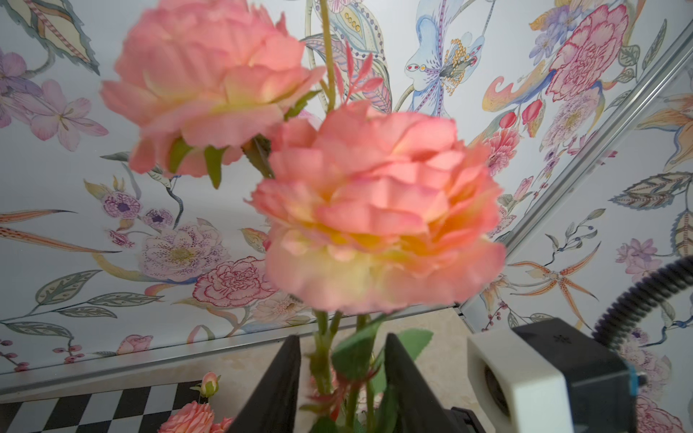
Tell me the distance from the camera to the point at (554,305).
66.2 centimeters

Camera-to-point at (261,371) range?
48.5 centimeters

Verify: the point at (585,112) has smaller depth from the camera than the point at (534,361).
nope

From where the camera stands, is the point at (122,255) or the point at (561,309) closer?
the point at (122,255)

